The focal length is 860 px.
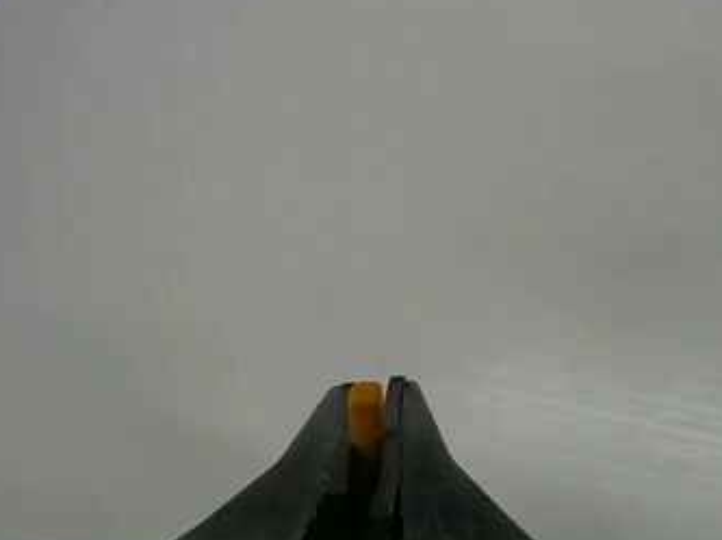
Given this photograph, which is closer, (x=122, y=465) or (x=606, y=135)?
(x=606, y=135)

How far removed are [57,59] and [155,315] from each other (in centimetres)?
25.1

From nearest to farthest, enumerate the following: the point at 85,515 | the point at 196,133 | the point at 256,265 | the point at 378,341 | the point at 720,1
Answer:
the point at 720,1, the point at 378,341, the point at 256,265, the point at 85,515, the point at 196,133

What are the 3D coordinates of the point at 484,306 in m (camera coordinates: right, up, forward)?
(0.052, -0.016, 0.356)

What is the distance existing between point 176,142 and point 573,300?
0.916 feet

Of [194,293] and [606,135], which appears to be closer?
[606,135]

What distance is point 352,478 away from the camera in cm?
10.1

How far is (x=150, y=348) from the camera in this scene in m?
0.480

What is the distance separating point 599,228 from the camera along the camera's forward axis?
33.3 centimetres

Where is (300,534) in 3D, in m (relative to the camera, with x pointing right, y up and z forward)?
(-0.006, -0.025, 0.082)

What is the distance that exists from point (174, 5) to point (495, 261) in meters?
0.312

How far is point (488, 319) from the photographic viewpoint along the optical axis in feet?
1.158

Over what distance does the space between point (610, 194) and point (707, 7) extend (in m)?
0.082

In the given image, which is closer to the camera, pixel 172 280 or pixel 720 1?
pixel 720 1

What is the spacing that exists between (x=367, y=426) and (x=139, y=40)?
0.504 metres

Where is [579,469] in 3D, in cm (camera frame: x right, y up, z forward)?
(8.1, -7.4, 31.2)

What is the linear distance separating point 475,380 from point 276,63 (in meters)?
0.227

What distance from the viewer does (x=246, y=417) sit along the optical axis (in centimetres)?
42.2

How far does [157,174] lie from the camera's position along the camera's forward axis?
51.9cm

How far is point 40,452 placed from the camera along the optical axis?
0.515m

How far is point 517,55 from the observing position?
0.381 m

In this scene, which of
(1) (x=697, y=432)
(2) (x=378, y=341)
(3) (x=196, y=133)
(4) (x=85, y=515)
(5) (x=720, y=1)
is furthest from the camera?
(3) (x=196, y=133)

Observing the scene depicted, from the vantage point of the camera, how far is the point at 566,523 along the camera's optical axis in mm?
310
